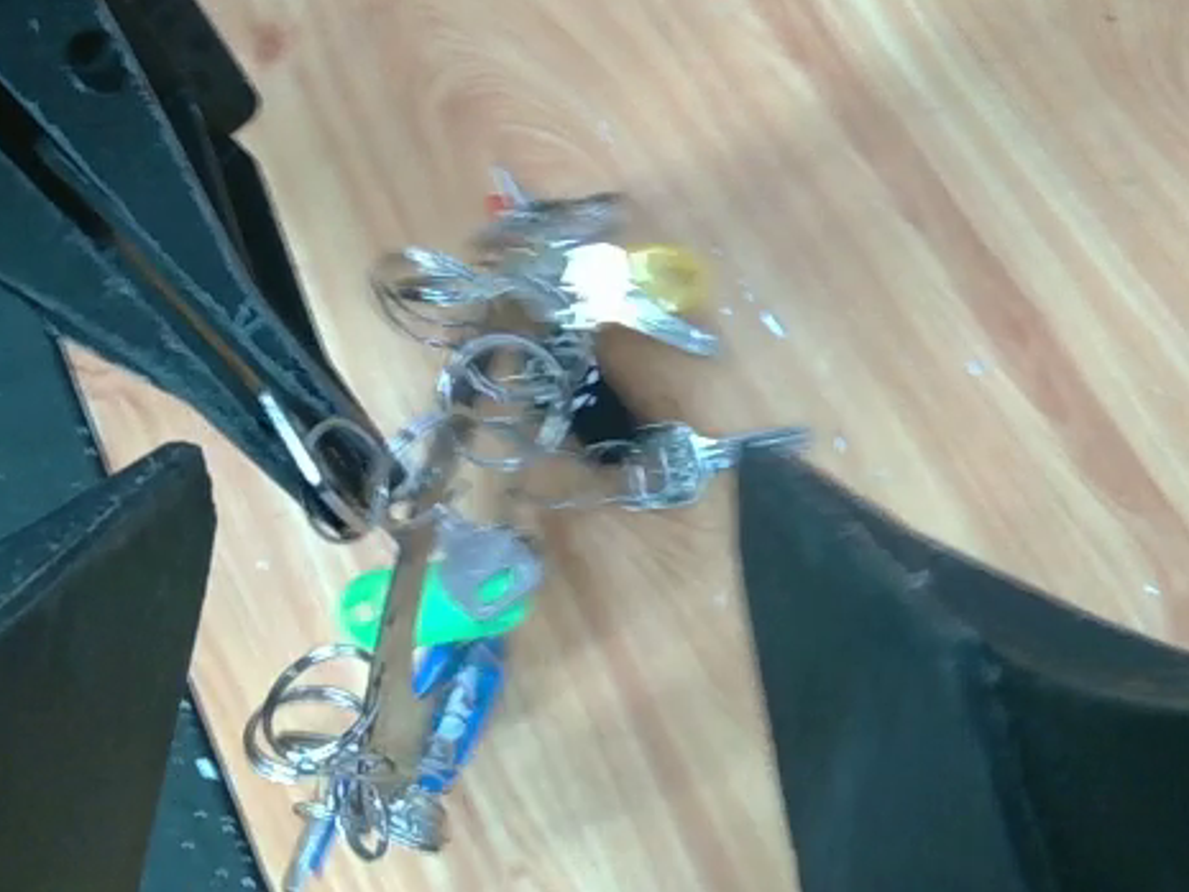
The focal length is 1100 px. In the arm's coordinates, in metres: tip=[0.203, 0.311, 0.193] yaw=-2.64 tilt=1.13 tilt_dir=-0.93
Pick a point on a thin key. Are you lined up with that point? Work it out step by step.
Thin key: pixel (676, 458)
Where the gripper would land if lowered straight down: (629, 539)
Gap right in the image ~ 0.014 m
Gap up in the image ~ 0.022 m
Image right, in the arm's axes = (cos(yaw), sin(yaw)) = (cos(-2.64), sin(-2.64)) = (-0.877, -0.481)
Image up, in the arm's axes = (-sin(yaw), cos(yaw)) = (0.481, -0.877)
Move = gap right * image right + gap up * image up = 0.014 * (-0.877, -0.481) + 0.022 * (0.481, -0.877) = (-0.002, -0.026) m
Target = tip + move = (0.203, 0.311) + (-0.002, -0.026) = (0.201, 0.285) m
Length of the move = sqrt((-0.002)**2 + (-0.026)**2) = 0.026 m
Lined up (within 0.02 m)? 0.026 >= 0.02, so no
